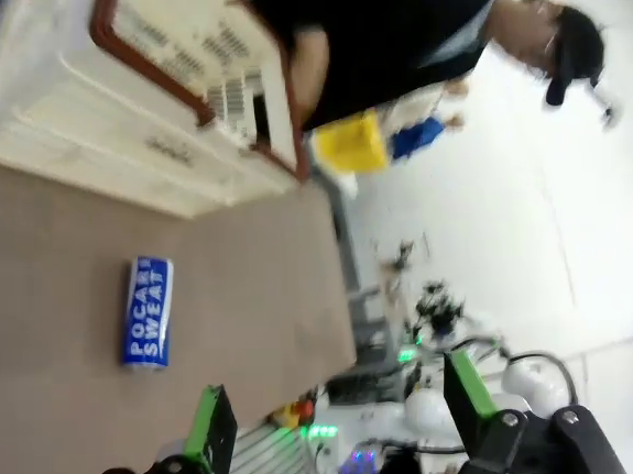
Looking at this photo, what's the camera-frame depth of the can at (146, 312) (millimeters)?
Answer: About 407 millimeters from the camera.
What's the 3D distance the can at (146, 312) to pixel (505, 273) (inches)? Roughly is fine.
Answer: Close to 160 inches.
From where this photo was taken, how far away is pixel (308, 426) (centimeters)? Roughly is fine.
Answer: Depth: 104 centimeters.
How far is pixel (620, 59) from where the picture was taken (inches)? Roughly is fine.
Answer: About 136 inches from the camera.
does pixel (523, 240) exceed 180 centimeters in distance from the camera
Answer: yep
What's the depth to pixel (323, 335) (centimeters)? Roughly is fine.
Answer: Close to 118 centimeters.
